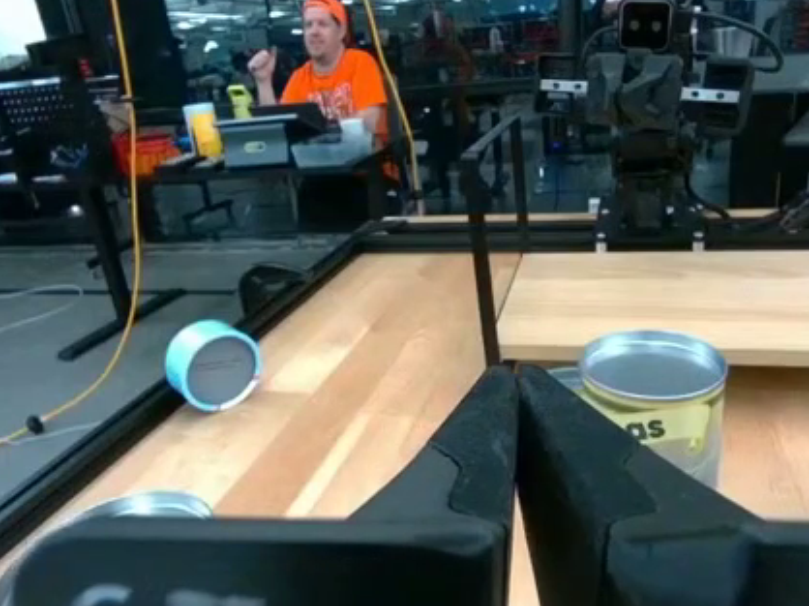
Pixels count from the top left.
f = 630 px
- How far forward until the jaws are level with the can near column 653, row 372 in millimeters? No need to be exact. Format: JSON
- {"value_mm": 160}
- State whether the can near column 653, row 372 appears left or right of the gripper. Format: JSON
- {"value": "right"}
